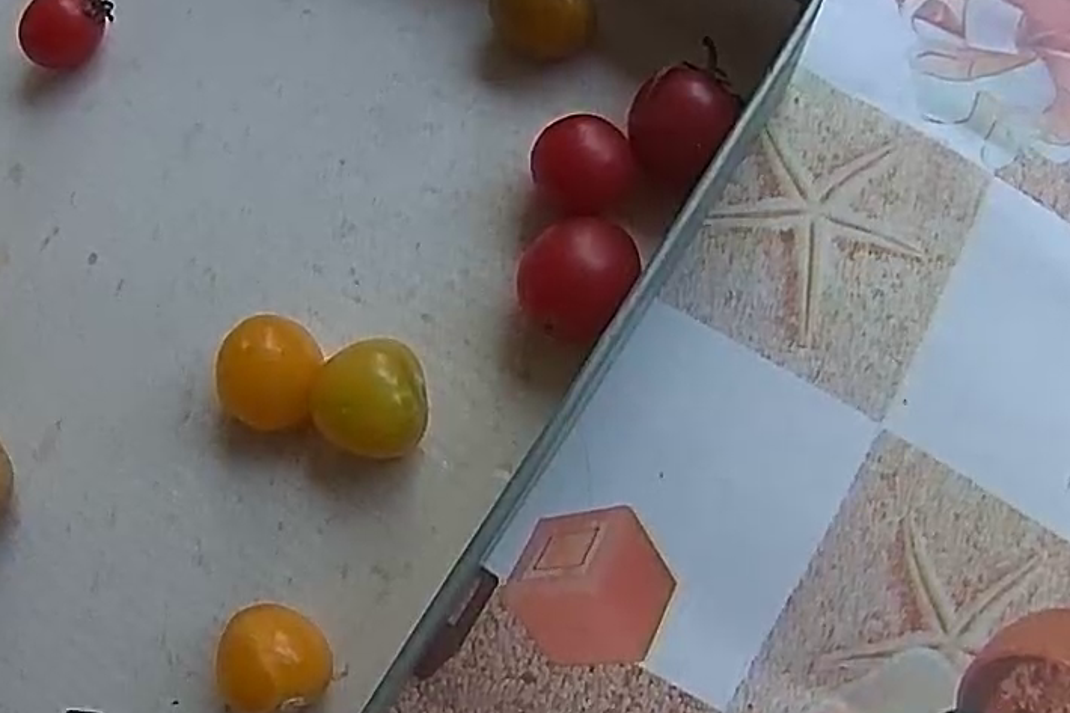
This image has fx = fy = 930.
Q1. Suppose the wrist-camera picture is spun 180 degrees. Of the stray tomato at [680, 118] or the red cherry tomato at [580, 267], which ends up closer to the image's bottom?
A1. The stray tomato.

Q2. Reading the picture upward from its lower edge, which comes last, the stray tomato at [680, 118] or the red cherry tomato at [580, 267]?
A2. The stray tomato.

